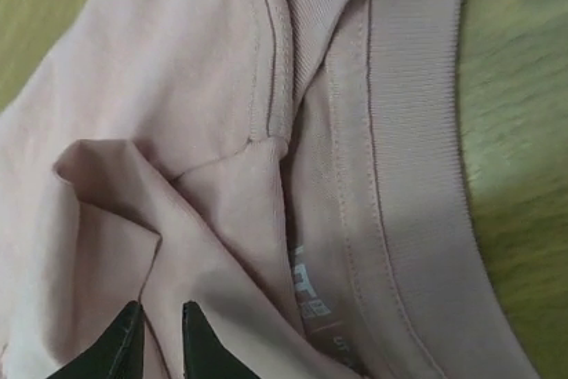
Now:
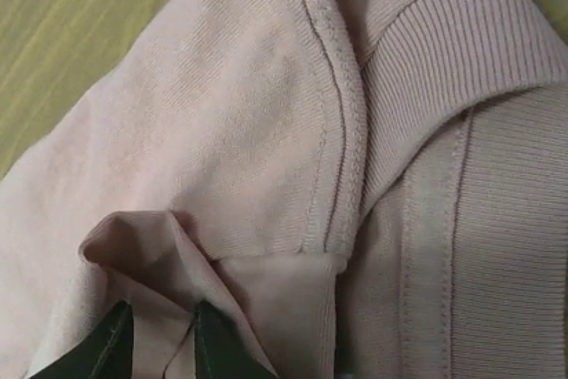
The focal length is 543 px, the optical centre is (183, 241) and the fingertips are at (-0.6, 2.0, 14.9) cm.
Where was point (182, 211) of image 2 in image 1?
[143, 138]
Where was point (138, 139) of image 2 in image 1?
[100, 83]
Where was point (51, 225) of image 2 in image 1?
[23, 186]
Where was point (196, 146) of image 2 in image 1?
[152, 75]
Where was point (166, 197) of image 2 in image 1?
[129, 128]
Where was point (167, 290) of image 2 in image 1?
[133, 214]
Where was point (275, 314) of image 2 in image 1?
[231, 209]
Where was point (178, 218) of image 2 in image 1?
[139, 146]
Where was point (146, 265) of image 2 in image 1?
[114, 194]
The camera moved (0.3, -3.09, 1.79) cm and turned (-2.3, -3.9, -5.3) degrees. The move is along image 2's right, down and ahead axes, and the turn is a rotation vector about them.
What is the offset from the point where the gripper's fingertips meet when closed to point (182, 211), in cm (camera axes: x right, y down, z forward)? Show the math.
Match in image 1: (143, 138)
Lens distortion: small
With the camera's turn undone = (143, 138) rotated by (2.3, 3.9, 5.3) degrees = (191, 114)
Parallax in y = 114 - 211 = -97 px
Pixels from centre = 114 - 241 = -127 px
Depth = (focal length · move down - pixels from centre · move ahead) / parallax = (543 · (-3.09) - (-127) · 1.79) / (-97) = (-1677.87 - (-227.33)) / (-97) = -1450.54 / (-97) = 15.0 cm
Right of the camera = (x - centre x) · depth / focal length = (182 - 183) · 15.0 / 543 = 0.0 cm
Down from the camera = (y - centre y) · depth / focal length = (211 - 241) · 15.0 / 543 = -0.8 cm
From the fingertips = (right, down, depth) - fingertips = (0.0, -0.8, 15.0) - (-0.6, 2.0, 14.9) = (0.6, -2.8, 0.1) cm
Between the fingers? no
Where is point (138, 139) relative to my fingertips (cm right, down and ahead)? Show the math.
Match in image 1: (100, 83)
Lens distortion: small
With the camera's turn undone = (100, 83) rotated by (2.3, 3.9, 5.3) degrees = (153, 55)
Parallax in y = 55 - 139 = -84 px
Pixels from centre = 55 - 241 = -186 px
Depth = (focal length · move down - pixels from centre · move ahead) / parallax = (543 · (-3.09) - (-186) · 1.79) / (-84) = (-1677.87 - (-332.94)) / (-84) = -1344.93 / (-84) = 16.0 cm
Right of the camera = (x - centre x) · depth / focal length = (138 - 183) · 16.0 / 543 = -1.3 cm
Down from the camera = (y - centre y) · depth / focal length = (139 - 241) · 16.0 / 543 = -3.0 cm
From the fingertips = (right, down, depth) - fingertips = (-1.3, -3.0, 16.0) - (-0.6, 2.0, 14.9) = (-0.7, -5.0, 1.1) cm
Between the fingers? no
